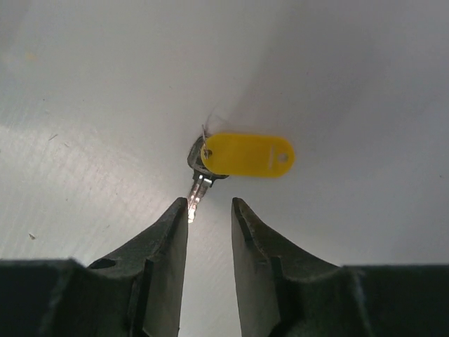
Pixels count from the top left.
The location of the yellow-orange tag @ <241, 154>: how do I move the small silvery key @ <204, 178> there, using the camera's left/right, up/down and forward/back?
Answer: Right 0.8 inches, up 0.5 inches, back 0.4 inches
In the robot's view, is the yellow-orange tag wider than 0.4 inches? (yes/no)
Answer: Yes
